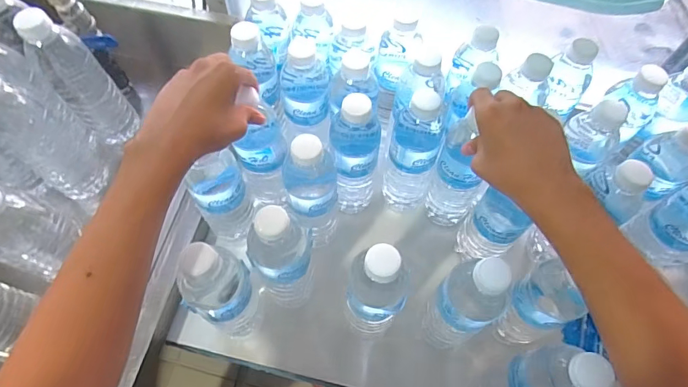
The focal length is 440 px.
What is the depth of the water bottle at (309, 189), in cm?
51.8
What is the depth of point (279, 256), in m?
0.452
